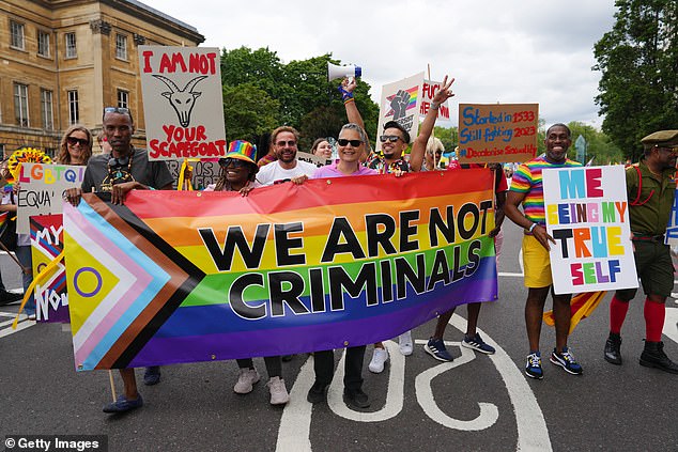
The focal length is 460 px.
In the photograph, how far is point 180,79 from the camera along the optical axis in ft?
13.0

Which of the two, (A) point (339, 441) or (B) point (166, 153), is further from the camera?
(B) point (166, 153)

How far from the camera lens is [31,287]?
3381 millimetres

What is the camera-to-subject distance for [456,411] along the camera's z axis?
10.4 feet

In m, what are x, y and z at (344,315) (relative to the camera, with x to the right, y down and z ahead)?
(0.04, 0.62, 3.18)

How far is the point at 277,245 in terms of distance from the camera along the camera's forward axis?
124 inches

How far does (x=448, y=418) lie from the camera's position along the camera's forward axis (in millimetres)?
3104

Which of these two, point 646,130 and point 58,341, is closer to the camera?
point 58,341

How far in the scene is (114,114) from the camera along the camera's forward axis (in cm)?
334

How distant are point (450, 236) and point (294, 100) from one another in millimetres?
44195

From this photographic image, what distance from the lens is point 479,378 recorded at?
3711 mm

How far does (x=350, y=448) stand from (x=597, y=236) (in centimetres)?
257

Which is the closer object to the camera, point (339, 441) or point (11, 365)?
point (339, 441)

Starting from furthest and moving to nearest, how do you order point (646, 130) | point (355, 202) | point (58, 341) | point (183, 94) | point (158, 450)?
point (646, 130)
point (58, 341)
point (183, 94)
point (355, 202)
point (158, 450)

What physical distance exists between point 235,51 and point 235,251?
4609cm

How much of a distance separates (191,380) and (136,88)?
4111cm

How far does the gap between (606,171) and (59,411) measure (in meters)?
4.52

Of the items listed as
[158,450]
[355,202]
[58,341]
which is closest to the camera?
[158,450]

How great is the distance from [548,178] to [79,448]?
378 cm

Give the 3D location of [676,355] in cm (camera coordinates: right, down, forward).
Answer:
(308, 118, 423)

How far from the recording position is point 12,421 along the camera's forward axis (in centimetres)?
311

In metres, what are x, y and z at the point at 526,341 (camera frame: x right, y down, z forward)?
(1.84, 1.13, 4.54)

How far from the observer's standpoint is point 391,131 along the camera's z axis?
13.0 feet
